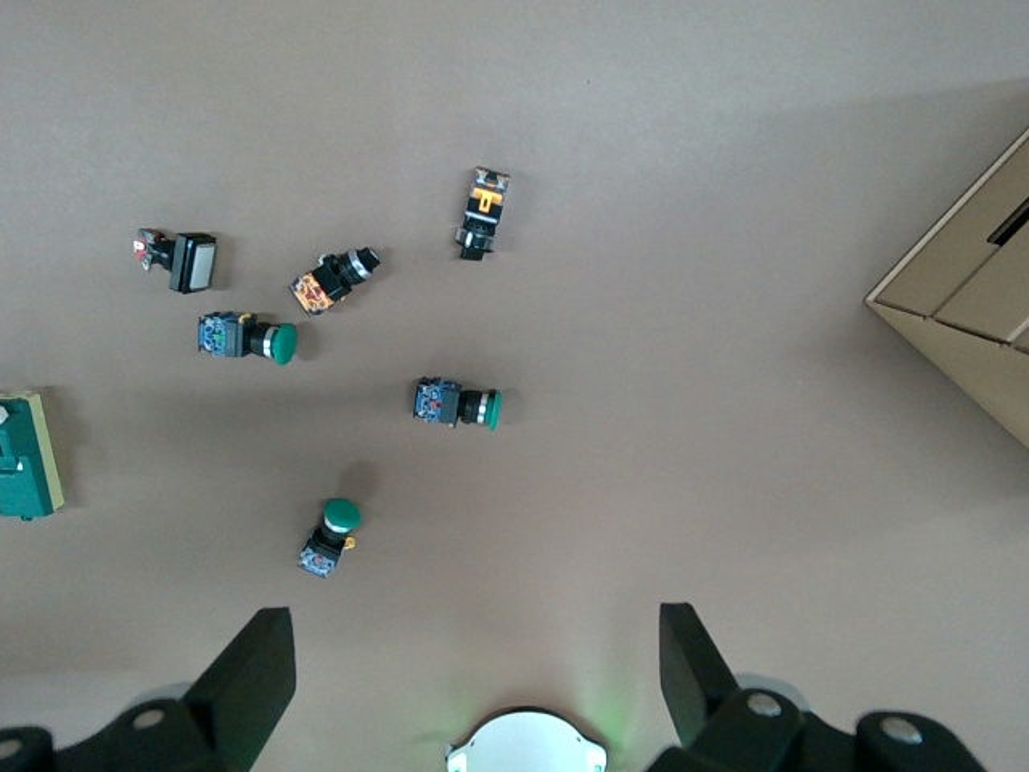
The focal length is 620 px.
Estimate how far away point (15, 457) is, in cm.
57.1
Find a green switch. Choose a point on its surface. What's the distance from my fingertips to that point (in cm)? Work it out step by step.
Where the fingertips would meet: at (477, 615), depth ≈ 16.4 cm
Green switch: at (28, 460), depth ≈ 58.0 cm
Ahead = object depth - fingertip depth = 58.0 - 16.4 = 41.6 cm
Right of the fingertips ≈ -45.1 cm
Down from the fingertips ≈ 0.8 cm
Straight-line distance = sqrt(ahead^2 + right^2 + down^2) = sqrt(41.6^2 + (-45.1)^2 + 0.8^2) = 61.4 cm
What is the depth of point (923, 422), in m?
0.611
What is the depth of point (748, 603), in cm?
67.8
